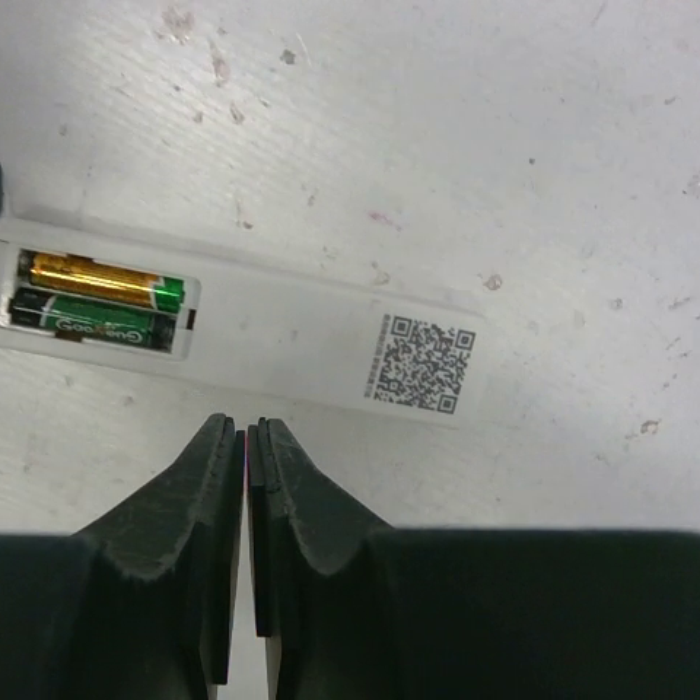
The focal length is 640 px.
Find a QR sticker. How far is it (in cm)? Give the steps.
Pixel: (417, 372)
Edge pixels: (375, 355), (464, 374)
Span in the image = √((464 - 375)² + (374 - 355)²) = 91 px
Real span ≈ 2.7 cm
Depth = focal length × real span / span in the image = 640 × 2.7 / 91 = 19.0 cm
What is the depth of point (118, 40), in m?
0.181
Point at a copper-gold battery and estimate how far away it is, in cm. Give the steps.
Pixel: (66, 273)
Edge pixels: (28, 265), (182, 297)
Span in the image = √((182 - 28)² + (297 - 265)²) = 157 px
Real span ≈ 4.3 cm
Depth = focal length × real span / span in the image = 640 × 4.3 / 157 = 17.5 cm
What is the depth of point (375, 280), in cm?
20.0
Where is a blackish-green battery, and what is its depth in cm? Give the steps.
Pixel: (40, 309)
Edge pixels: (9, 304), (173, 333)
Span in the image = √((173 - 9)² + (333 - 304)²) = 167 px
Real span ≈ 4.6 cm
Depth = focal length × real span / span in the image = 640 × 4.6 / 167 = 17.6 cm
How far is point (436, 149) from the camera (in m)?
0.193
